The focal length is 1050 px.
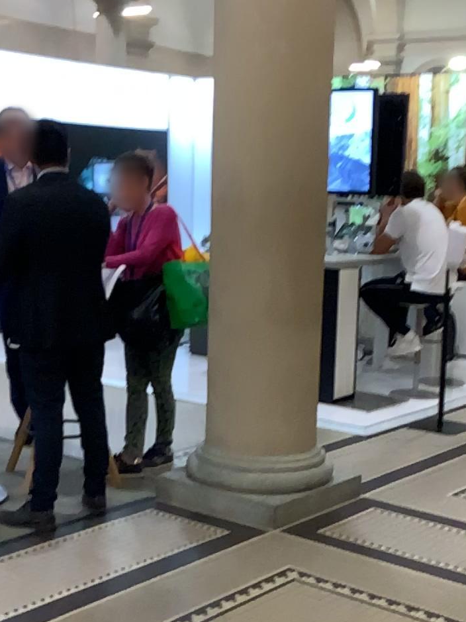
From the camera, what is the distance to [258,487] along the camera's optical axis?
4.71 meters

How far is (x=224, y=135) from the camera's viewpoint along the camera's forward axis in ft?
15.3

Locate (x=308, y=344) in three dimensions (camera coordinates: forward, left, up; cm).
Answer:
(480, -35, -15)

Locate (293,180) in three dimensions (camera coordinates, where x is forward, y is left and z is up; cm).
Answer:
(464, -27, 56)

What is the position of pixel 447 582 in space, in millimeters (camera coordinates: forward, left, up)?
(3957, -829, -1048)

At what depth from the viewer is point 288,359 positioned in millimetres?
4752

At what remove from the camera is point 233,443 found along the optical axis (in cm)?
480

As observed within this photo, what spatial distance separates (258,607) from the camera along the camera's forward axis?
3687mm

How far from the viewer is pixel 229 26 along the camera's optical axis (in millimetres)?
4629

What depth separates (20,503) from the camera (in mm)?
4700

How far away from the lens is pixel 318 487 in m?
4.84

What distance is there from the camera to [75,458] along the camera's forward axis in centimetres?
465
